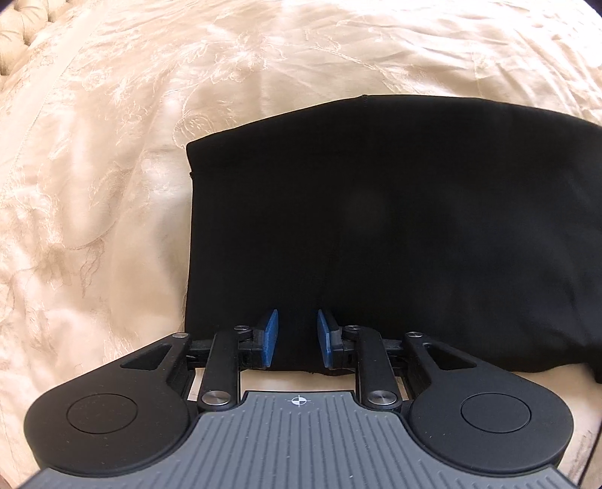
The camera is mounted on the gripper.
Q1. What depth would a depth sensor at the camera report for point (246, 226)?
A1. About 16.3 centimetres from the camera.

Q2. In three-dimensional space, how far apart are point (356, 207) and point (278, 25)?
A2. approx 23.6 centimetres

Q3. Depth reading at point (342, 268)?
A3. Depth: 15.0 centimetres.

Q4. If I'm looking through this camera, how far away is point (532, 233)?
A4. 13.0 centimetres, roughly.

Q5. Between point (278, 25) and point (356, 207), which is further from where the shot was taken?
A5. Point (278, 25) is further away.

